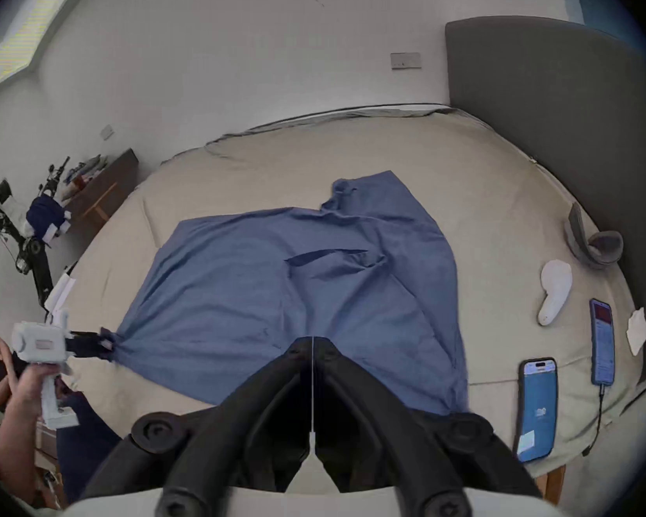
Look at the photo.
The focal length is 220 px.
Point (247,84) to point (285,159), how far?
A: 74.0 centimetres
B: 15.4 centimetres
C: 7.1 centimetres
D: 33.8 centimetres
A
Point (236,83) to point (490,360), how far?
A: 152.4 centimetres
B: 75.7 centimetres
A
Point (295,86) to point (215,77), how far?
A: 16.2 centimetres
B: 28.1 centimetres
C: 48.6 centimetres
C
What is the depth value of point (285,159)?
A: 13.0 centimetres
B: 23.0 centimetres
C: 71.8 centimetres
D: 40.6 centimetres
C
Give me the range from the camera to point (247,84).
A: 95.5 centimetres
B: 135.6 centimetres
A
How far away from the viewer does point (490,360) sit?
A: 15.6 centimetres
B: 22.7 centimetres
B
